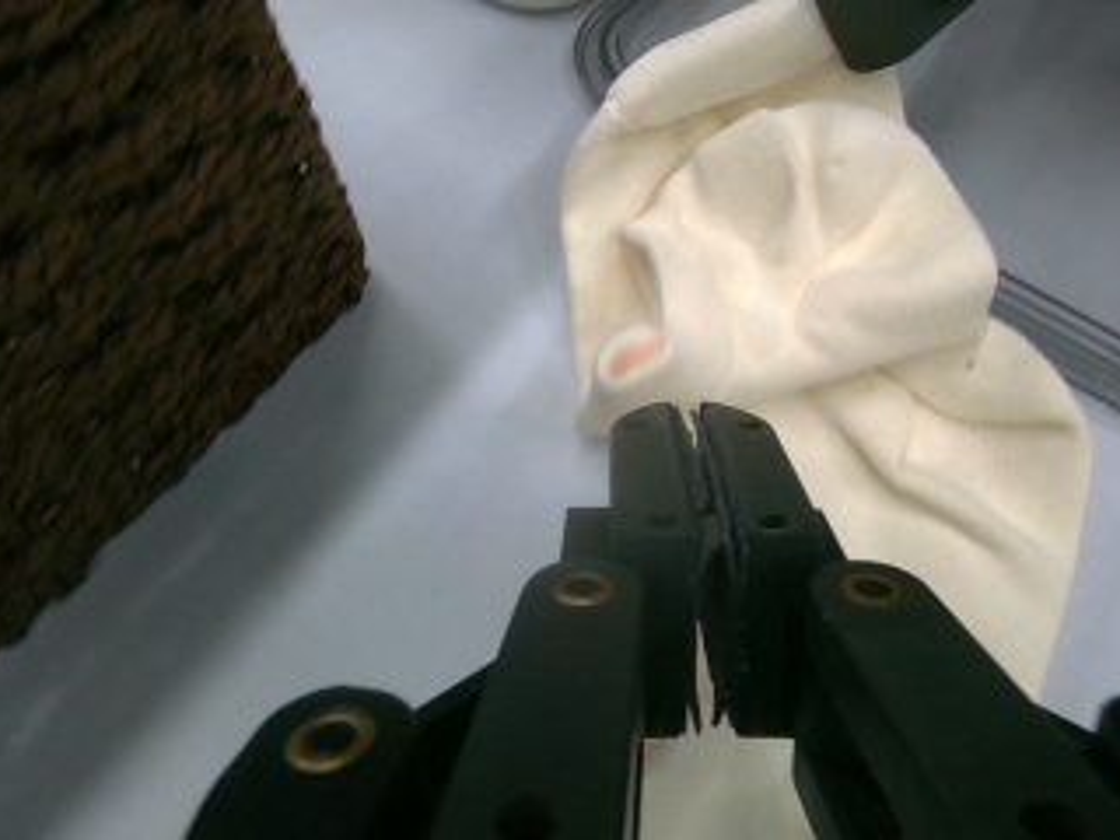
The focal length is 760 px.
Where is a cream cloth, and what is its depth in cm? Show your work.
Pixel: (778, 257)
Opposite edges: (578, 142), (1085, 446)
Size in pixels = √((1085 − 578)² + (446 − 142)²) = 591 px
Physical size ≈ 12.0 cm
Distance from the camera = focal length × physical size / size in pixels = 760 × 12.0 / 591 = 15.4 cm
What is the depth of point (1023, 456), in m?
0.155
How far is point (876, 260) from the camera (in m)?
0.143
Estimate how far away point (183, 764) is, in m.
0.129
